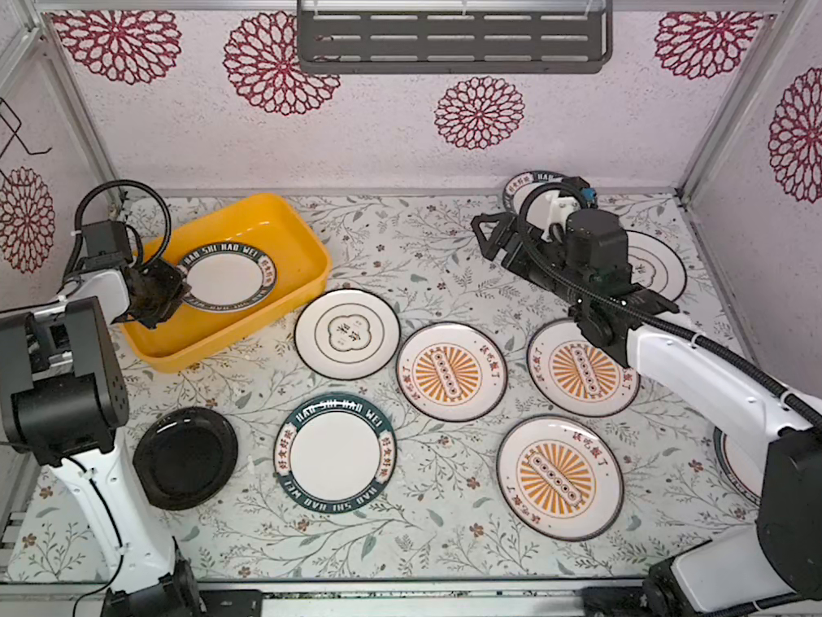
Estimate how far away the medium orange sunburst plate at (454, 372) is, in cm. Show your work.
Endpoints: (417, 409), (490, 336)
Real size ≈ 17.5 cm
Apparent size = √((490 − 417)² + (409 − 336)²) = 103 px
Focal length ≈ 610 px
Distance from the camera = focal length × real size ÷ apparent size = 610 × 17.5 ÷ 103 = 103.6 cm
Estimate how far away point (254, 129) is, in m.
1.17
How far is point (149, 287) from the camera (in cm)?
88.9
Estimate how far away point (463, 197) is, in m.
1.25
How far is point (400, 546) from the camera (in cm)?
81.4
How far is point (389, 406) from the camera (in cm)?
94.5
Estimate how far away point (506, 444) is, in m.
0.90
